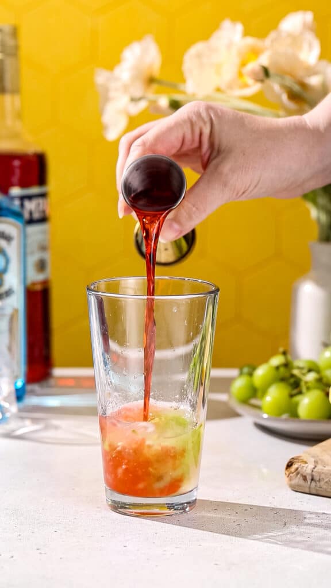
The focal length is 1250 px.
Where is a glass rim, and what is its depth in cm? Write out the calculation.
Pixel: (157, 297)
Edges: (86, 287), (219, 289)
Span in the image = sqrt((219 - 86)^2 + (289 - 287)^2) = 133 px
Real span ≈ 8.9 cm
Distance = focal length * real span / span in the image = 1250 * 8.9 / 133 = 83.6 cm
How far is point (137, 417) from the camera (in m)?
0.833
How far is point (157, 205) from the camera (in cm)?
85.2
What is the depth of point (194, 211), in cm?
93.5
